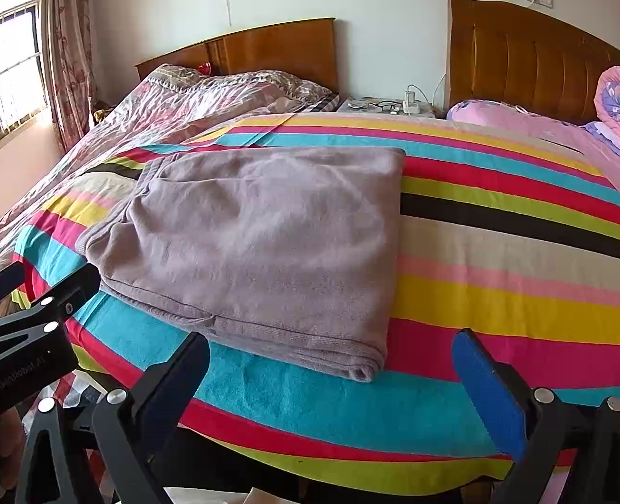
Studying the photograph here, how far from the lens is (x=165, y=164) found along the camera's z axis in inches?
13.66

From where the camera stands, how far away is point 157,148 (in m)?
0.610

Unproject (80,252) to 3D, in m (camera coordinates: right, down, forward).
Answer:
(-0.252, 0.001, 0.248)

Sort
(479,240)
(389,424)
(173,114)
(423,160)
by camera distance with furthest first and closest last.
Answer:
(173,114)
(423,160)
(479,240)
(389,424)

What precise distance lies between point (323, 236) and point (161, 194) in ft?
0.606

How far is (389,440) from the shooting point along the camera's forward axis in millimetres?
143

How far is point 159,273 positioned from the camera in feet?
0.710

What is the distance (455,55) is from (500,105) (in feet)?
1.185

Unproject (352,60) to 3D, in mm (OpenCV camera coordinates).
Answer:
(220, -1085, 1398)

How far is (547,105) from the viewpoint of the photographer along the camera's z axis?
1.004 meters

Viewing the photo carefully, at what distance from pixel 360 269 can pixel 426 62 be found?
5.291ft

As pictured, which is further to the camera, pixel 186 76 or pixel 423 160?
pixel 186 76

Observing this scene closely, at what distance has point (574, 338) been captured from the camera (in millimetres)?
158

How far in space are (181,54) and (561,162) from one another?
2.128m

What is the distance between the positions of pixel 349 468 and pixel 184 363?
12.0 cm

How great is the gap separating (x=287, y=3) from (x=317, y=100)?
27.02 inches

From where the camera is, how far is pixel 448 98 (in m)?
1.261

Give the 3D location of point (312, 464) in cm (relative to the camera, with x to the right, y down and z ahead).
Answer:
(-0.1, 12.6, 14.0)

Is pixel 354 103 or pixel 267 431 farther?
pixel 354 103

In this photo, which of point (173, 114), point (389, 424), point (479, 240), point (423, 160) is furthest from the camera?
point (173, 114)

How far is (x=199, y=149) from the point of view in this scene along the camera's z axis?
52.9cm

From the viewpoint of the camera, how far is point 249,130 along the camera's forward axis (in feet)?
1.845
